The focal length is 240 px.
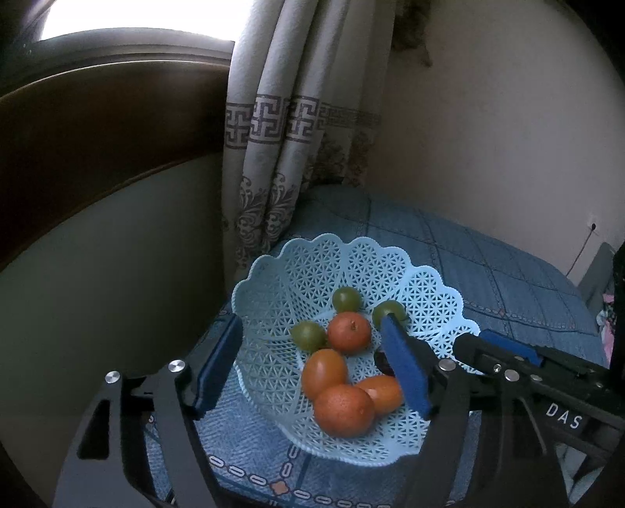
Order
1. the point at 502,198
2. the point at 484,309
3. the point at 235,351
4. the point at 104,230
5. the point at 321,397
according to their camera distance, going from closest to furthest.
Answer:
the point at 235,351, the point at 321,397, the point at 104,230, the point at 484,309, the point at 502,198

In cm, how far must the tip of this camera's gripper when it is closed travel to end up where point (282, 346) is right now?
8.1

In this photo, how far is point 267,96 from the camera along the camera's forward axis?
184 millimetres

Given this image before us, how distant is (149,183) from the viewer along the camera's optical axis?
0.621ft

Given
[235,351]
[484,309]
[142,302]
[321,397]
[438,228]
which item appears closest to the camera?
[235,351]

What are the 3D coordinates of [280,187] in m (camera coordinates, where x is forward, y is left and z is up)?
(0.252, 0.032, 0.074)

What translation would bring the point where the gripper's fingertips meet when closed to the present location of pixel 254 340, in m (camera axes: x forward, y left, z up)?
(0.041, 0.042, -0.029)

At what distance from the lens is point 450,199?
3.434 ft

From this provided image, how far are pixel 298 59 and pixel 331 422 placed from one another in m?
0.29

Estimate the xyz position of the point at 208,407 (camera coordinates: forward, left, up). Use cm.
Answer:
(6.2, 3.3, -5.0)

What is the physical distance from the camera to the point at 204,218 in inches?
11.19

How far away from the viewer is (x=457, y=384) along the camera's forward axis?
6.1 cm

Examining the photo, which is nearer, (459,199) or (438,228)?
(438,228)

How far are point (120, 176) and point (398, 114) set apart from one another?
113.2 centimetres

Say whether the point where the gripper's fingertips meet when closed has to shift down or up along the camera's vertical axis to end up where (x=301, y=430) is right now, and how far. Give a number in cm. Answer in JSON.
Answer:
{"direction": "down", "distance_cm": 6.9}

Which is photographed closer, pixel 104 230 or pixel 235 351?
pixel 235 351

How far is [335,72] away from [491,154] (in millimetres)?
963

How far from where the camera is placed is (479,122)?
79.6 cm

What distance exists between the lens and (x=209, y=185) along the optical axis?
0.898 ft

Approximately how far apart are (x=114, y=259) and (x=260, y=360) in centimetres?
16.5

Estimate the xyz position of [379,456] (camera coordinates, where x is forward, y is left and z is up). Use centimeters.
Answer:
(9.6, -3.9, -11.3)

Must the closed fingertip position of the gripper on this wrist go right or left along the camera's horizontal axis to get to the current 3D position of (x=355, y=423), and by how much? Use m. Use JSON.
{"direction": "right", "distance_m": 0.027}

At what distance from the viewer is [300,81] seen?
0.632ft

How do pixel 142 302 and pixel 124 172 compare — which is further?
pixel 142 302

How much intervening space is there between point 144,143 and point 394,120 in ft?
3.59

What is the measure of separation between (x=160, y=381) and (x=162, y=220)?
8.22 inches

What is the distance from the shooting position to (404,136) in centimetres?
97.3
